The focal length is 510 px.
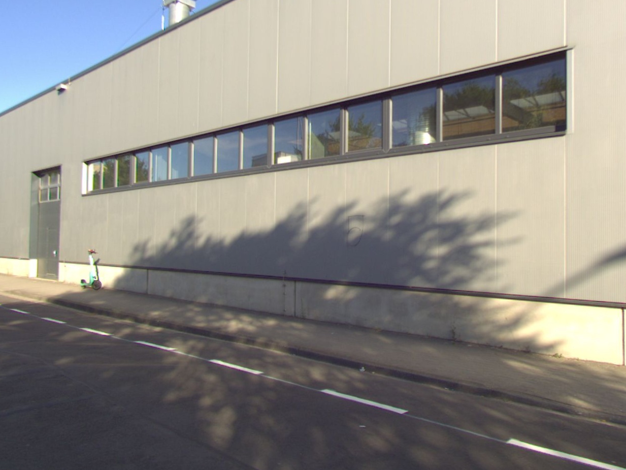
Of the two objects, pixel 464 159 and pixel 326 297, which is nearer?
pixel 464 159

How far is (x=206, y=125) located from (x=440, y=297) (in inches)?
295

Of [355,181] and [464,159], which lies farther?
[355,181]

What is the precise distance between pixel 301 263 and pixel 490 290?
4.05m

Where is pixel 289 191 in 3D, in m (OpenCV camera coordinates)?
(-0.49, -0.89, 10.67)

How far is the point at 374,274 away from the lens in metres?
9.08

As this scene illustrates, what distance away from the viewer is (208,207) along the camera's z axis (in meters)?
12.6

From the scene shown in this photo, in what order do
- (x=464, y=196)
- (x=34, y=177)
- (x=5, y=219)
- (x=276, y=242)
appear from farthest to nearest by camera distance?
(x=5, y=219) > (x=34, y=177) > (x=276, y=242) > (x=464, y=196)

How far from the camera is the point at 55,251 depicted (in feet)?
66.0

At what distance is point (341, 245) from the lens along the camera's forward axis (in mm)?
9662

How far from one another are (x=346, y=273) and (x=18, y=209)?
1841 centimetres

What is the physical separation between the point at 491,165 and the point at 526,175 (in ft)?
1.94

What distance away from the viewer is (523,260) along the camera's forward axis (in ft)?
23.8

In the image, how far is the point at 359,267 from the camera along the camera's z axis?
935cm

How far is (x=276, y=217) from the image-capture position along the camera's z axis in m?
10.9

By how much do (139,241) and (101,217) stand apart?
2.60 m

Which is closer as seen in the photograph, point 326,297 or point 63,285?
point 326,297

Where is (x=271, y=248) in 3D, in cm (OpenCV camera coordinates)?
(-89, 29, 1104)

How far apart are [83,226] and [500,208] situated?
1479cm

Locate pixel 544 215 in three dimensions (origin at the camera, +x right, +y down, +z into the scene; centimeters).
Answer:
(329, -26, 709)

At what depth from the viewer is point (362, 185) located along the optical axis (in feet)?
30.6

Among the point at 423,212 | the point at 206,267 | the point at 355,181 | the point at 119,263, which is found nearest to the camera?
the point at 423,212

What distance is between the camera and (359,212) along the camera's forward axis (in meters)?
9.36
